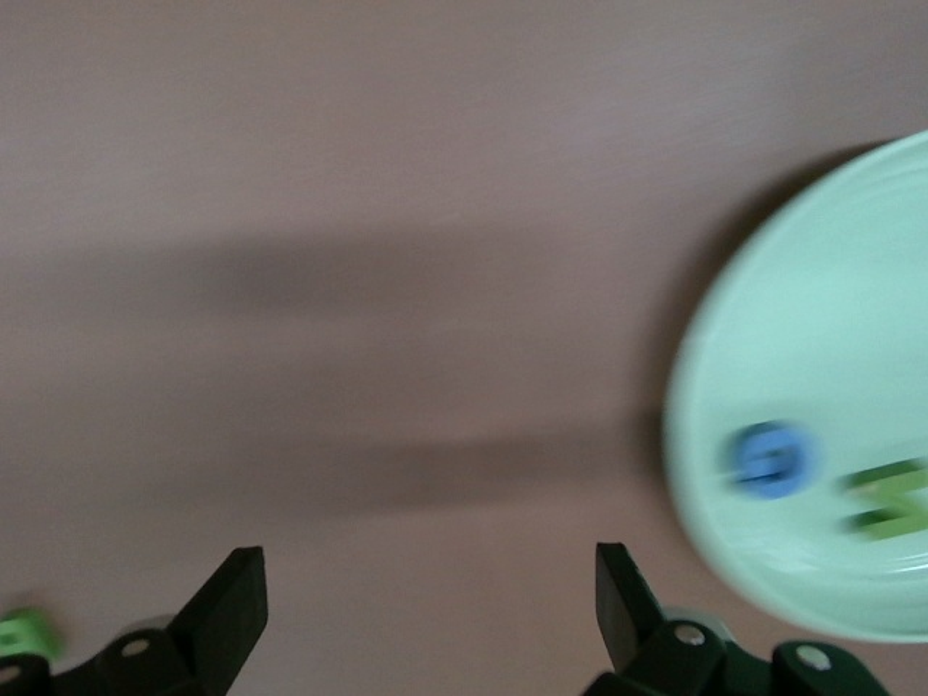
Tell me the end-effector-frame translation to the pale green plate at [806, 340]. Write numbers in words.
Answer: right by fourteen centimetres; up by six centimetres; forward by six centimetres
